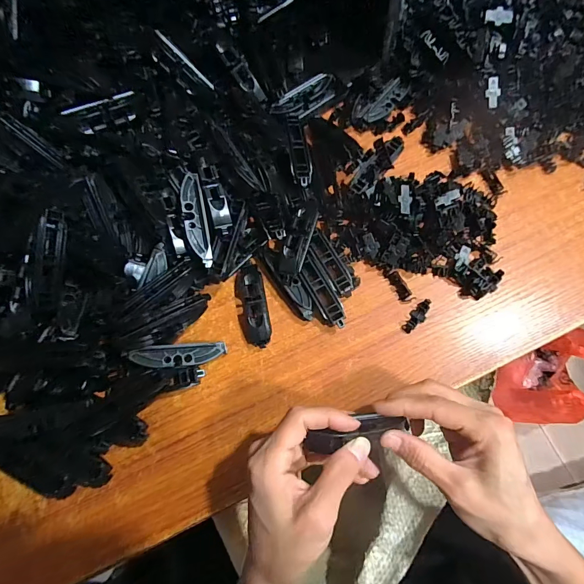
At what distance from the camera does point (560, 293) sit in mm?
324

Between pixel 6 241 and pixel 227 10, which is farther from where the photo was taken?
pixel 227 10

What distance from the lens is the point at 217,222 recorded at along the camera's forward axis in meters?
0.321

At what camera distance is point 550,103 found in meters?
0.352

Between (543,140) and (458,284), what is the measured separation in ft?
0.569

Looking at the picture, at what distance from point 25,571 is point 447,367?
372 mm

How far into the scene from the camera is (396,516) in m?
0.336

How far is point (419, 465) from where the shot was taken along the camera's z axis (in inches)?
9.12

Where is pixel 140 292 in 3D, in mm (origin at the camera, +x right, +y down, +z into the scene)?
(-124, 1, 316)

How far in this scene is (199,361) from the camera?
32.0 cm

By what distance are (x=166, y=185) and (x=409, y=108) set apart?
260 mm

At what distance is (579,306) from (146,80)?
43.8 centimetres

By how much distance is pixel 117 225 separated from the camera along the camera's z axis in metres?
0.329

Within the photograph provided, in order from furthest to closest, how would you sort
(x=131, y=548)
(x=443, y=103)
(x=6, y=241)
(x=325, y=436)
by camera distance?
(x=443, y=103), (x=6, y=241), (x=131, y=548), (x=325, y=436)

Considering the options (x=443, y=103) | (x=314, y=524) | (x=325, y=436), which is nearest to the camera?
(x=314, y=524)

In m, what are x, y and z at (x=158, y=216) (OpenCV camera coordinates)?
(-0.109, -0.062, 0.317)

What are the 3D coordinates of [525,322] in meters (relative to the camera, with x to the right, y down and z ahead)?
(0.209, 0.027, 0.320)

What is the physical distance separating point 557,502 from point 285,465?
0.733 metres

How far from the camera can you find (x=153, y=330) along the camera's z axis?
309mm

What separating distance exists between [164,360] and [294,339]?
0.361 ft

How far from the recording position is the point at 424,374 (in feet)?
1.033

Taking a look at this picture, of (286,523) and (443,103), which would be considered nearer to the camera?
(286,523)

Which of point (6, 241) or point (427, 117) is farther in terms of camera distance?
point (427, 117)
